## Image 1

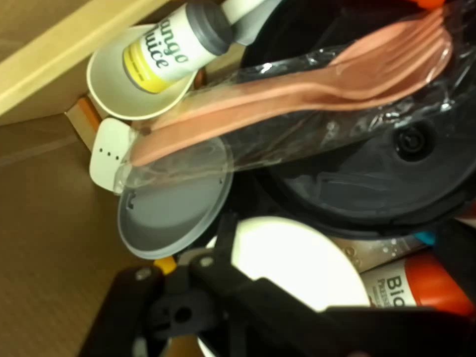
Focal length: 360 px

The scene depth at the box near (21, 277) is 16.6 centimetres.
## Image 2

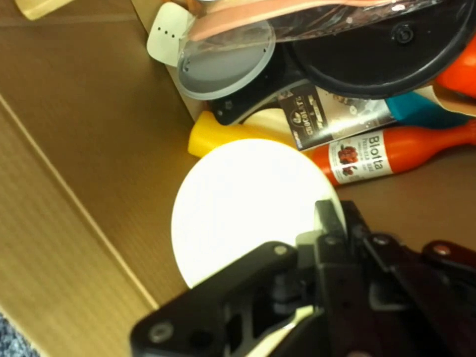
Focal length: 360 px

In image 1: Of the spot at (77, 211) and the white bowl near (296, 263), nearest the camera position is the white bowl near (296, 263).
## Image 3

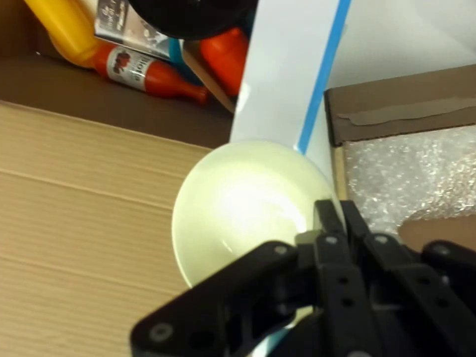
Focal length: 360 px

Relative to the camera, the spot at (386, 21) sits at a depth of 33.7 centimetres.
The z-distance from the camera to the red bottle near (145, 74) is 32.4 centimetres.
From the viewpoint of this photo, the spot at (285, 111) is 22.1 centimetres away.
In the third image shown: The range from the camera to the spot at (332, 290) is 9.2 centimetres.
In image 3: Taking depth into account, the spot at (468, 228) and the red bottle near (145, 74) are 33.1 centimetres apart.
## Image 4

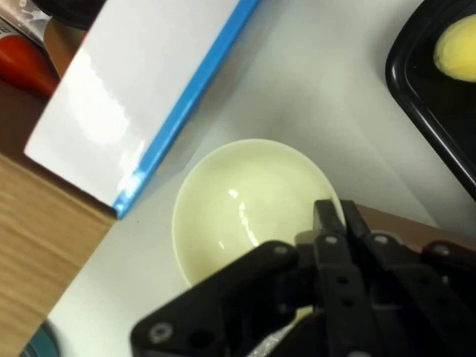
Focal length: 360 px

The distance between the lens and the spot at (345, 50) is 30.0 centimetres.
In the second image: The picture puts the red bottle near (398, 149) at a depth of 22.5 centimetres.
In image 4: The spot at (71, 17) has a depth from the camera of 23.5 centimetres.
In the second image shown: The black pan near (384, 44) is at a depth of 20.4 centimetres.
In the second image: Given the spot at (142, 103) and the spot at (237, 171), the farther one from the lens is the spot at (142, 103).
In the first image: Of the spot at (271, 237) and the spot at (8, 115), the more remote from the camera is the spot at (8, 115).
